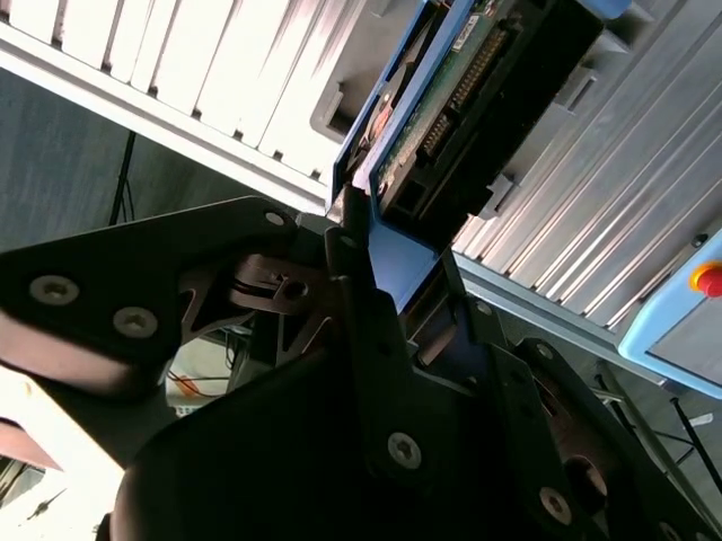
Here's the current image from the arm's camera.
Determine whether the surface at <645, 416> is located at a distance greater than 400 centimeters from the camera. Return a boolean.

False

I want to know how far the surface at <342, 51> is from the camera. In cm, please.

36.8 centimeters.

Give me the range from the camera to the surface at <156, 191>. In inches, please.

Depth: 49.0 inches.

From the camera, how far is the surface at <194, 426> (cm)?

6.1 centimeters, roughly.

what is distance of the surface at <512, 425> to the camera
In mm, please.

Close to 80 millimeters.

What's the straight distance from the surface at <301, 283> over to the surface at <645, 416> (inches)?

About 86.6 inches, straight-line.

